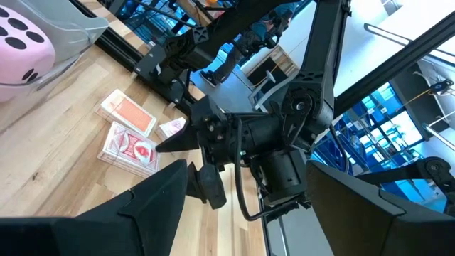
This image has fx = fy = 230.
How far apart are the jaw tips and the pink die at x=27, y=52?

28.2 centimeters

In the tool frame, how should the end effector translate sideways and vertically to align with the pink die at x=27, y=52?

22.7 centimeters left / 5.0 centimeters up

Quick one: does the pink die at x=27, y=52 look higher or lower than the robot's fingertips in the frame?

higher

